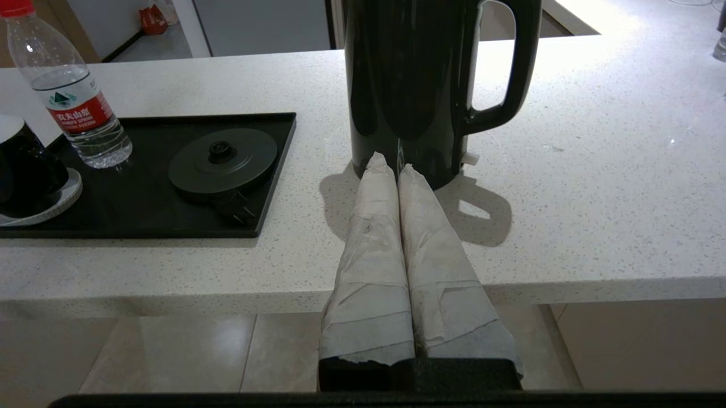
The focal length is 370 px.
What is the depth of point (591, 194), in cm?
40.9
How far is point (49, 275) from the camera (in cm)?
37.1
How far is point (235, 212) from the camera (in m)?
0.41
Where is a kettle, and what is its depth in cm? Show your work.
Position in the image: (408, 85)
Opposite edges: (347, 94), (527, 94)
Span in pixels = 527 − 347 = 180 px
True span ≈ 17.4 cm
Distance from the camera = focal length × true span ÷ span in pixels = 370 × 17.4 ÷ 180 = 35.8 cm
